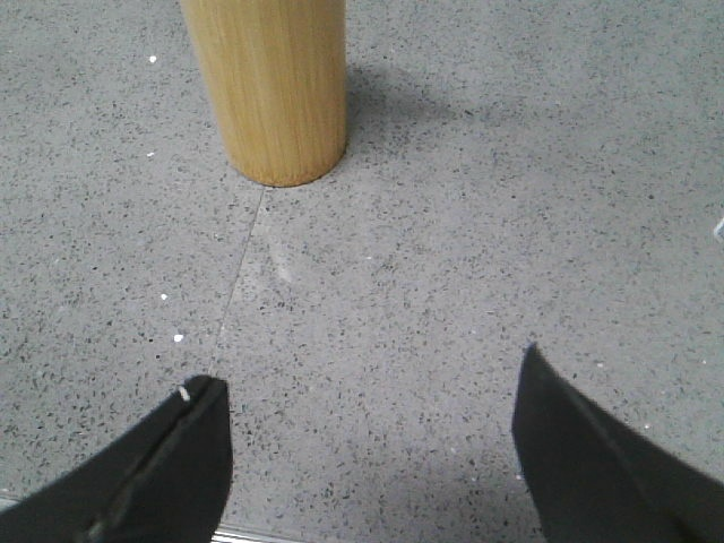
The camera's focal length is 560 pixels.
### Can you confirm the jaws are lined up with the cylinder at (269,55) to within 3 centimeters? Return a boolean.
False

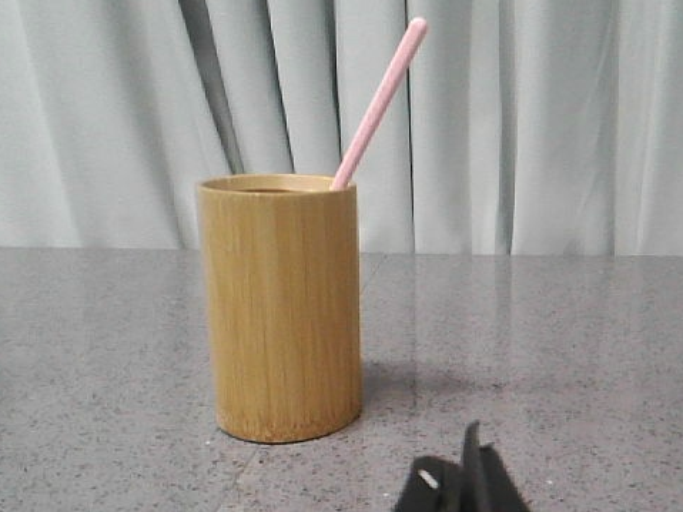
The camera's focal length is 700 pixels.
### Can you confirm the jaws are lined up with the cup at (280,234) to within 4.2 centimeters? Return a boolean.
False

